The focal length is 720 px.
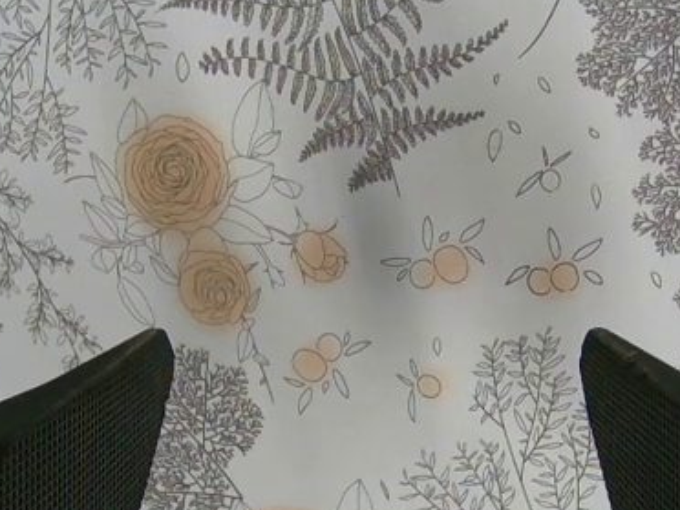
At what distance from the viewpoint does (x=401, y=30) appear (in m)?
0.224

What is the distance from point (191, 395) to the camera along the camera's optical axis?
263 millimetres

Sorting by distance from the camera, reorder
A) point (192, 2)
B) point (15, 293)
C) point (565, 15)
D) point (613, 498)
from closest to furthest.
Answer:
point (613, 498) < point (565, 15) < point (192, 2) < point (15, 293)

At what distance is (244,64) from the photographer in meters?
0.236

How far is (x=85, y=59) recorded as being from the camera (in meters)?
0.247

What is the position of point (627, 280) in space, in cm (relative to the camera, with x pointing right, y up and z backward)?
(9.2, -0.8, -22.3)

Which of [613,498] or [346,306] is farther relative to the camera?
[346,306]

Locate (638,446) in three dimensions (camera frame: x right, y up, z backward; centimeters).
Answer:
(4.8, -3.1, -11.3)

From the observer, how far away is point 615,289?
22.5 cm

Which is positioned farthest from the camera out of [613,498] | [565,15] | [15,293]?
[15,293]

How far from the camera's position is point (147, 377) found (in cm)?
13.6

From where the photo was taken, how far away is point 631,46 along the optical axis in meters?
0.210

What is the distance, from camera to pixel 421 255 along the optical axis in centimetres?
23.6

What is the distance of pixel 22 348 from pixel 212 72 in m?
0.127

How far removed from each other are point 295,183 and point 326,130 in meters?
0.020

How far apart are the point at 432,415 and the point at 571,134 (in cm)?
10.4

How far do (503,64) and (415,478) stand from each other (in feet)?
0.468

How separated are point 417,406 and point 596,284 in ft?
0.239

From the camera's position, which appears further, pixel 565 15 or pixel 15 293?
pixel 15 293

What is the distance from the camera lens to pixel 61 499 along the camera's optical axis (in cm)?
10.1

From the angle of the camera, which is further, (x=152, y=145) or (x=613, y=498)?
(x=152, y=145)

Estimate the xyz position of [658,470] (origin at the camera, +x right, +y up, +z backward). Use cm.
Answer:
(4.8, -3.2, -10.5)

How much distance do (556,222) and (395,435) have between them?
0.092m
